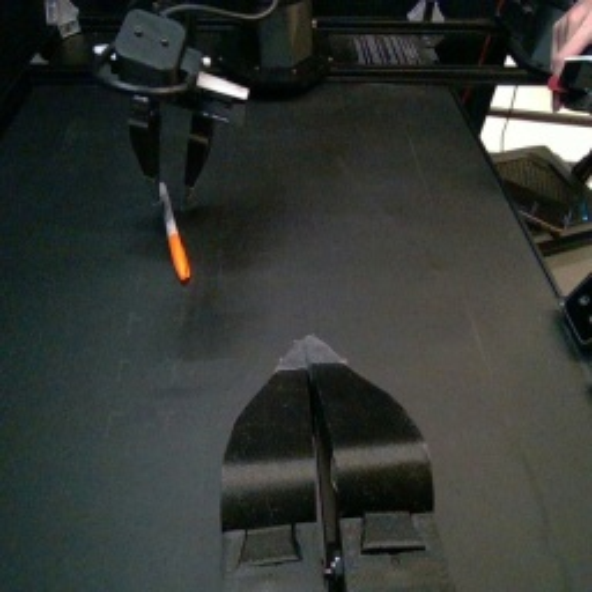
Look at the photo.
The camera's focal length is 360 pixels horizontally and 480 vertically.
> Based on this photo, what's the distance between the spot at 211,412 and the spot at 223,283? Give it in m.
about 0.121 m
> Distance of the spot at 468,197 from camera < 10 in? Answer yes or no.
no
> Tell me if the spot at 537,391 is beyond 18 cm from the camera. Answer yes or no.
yes
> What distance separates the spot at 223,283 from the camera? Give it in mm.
about 411 mm
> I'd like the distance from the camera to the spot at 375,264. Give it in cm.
about 43.5 cm
